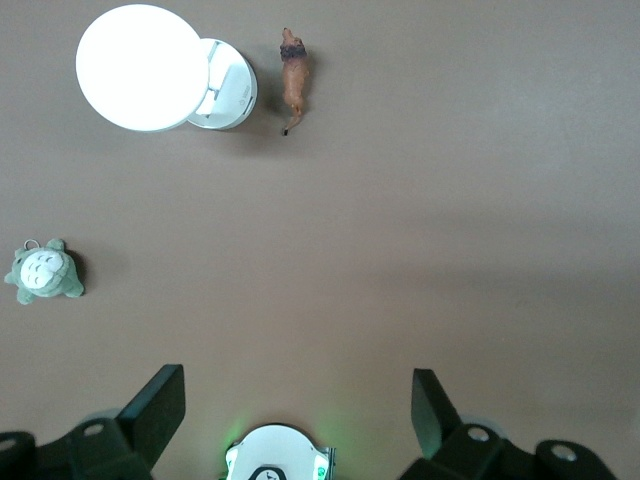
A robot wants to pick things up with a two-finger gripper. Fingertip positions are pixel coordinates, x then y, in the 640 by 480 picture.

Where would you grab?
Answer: [[276, 81], [314, 82]]

